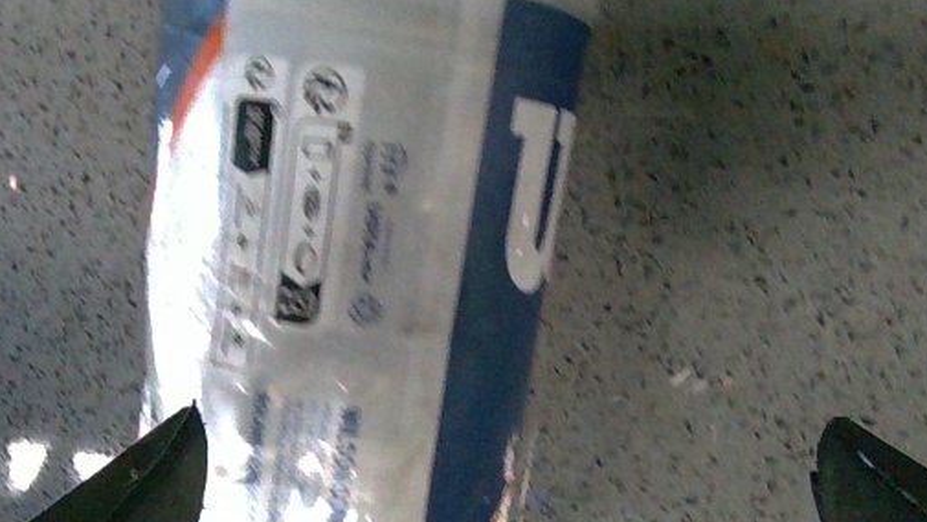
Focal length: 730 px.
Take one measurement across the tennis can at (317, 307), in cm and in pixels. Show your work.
True size ≈ 6.3 cm
Edges: (147, 301), (539, 317)
Apparent size = √((539 - 147)² + (317 - 301)²) = 392 px
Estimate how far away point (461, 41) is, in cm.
10.0
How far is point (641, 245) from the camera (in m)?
0.160
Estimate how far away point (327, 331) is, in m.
0.105
